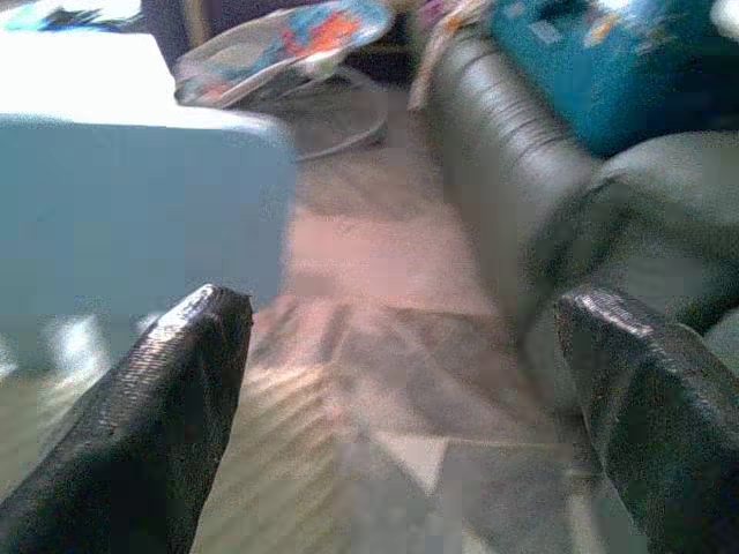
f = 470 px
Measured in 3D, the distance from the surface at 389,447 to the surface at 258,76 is 96.7 cm.
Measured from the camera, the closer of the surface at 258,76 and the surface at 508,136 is the surface at 508,136.
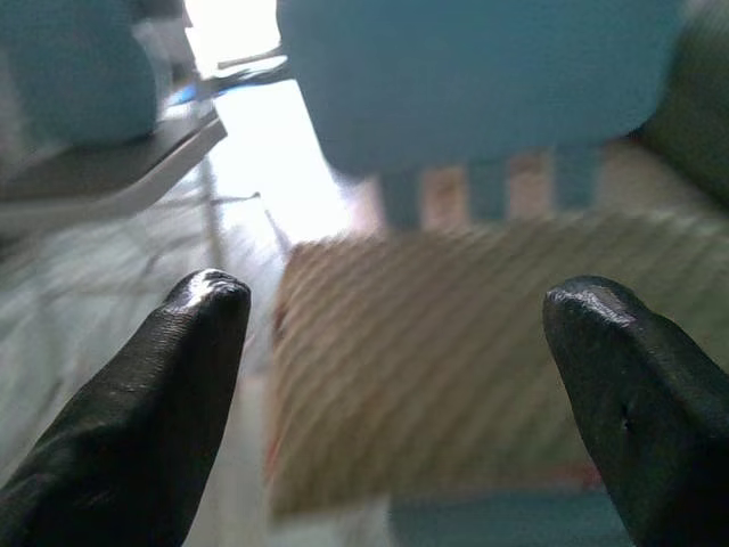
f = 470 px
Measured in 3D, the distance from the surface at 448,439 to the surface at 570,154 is 30.1 cm.
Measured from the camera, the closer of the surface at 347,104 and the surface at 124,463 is the surface at 124,463.
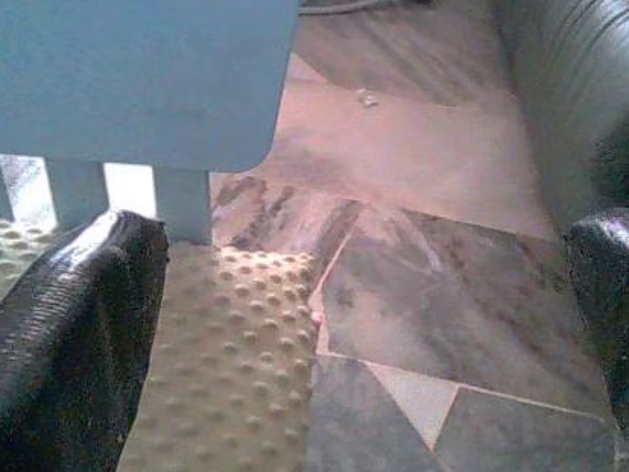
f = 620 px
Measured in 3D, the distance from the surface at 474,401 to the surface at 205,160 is 56.5 cm.
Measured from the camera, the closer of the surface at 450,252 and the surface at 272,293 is the surface at 272,293.
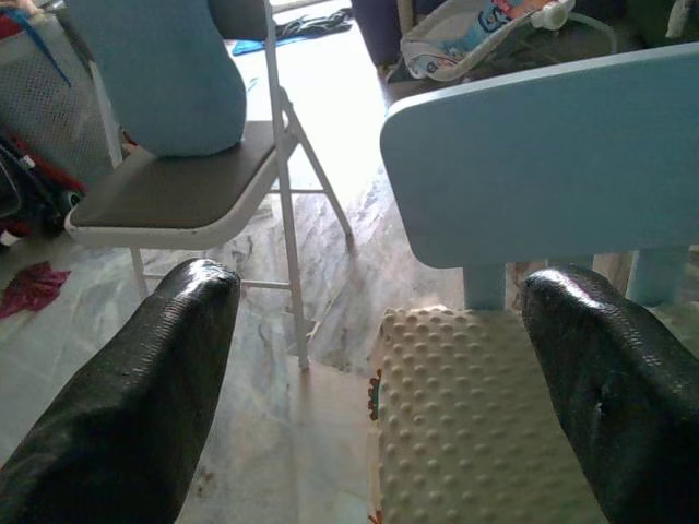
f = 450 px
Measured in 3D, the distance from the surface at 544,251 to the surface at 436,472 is 23.9 cm.
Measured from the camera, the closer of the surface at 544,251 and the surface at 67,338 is the surface at 544,251.
